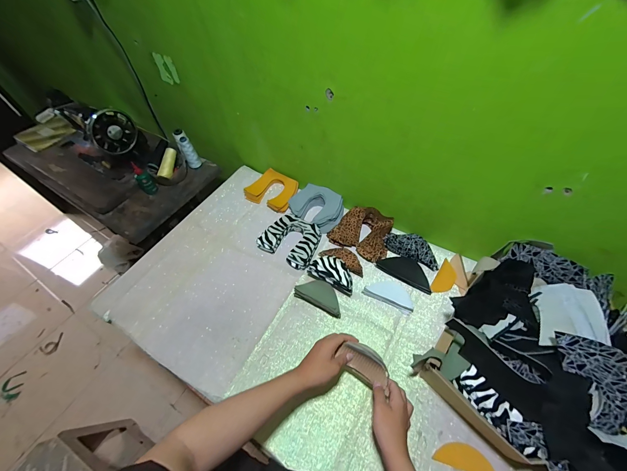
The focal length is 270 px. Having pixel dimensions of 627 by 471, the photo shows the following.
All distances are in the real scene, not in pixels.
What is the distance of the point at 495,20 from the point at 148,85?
3.271 ft

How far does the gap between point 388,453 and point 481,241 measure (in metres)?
0.48

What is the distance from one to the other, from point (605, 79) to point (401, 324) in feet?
1.71

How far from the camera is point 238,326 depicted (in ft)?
2.12

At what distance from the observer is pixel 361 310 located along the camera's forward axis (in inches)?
25.69

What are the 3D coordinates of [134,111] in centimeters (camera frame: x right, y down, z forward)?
(-78.7, -54.2, 119.4)

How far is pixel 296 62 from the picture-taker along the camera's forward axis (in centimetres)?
57.9

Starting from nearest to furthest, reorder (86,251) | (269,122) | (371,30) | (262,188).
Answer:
(371,30)
(269,122)
(262,188)
(86,251)

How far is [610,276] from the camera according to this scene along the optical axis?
0.53m

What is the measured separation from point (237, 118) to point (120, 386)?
1.32 metres

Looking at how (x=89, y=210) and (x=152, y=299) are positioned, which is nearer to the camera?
(x=152, y=299)

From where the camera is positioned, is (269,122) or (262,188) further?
(262,188)

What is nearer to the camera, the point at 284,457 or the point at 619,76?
the point at 619,76

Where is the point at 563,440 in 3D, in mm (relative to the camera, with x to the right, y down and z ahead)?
(362, 296, 393)

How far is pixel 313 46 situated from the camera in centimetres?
53.1

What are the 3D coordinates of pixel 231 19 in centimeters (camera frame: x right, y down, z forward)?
(-17.9, -47.1, 59.4)

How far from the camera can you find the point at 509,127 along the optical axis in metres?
0.46

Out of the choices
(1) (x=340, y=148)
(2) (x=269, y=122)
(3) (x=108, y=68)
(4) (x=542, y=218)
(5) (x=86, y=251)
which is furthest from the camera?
(5) (x=86, y=251)

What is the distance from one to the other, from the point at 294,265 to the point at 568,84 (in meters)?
0.60

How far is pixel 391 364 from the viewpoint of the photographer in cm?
57.9

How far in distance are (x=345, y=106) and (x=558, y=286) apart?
56.3 cm

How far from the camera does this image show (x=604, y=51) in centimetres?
33.3

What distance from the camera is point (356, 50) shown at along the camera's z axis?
0.50 meters
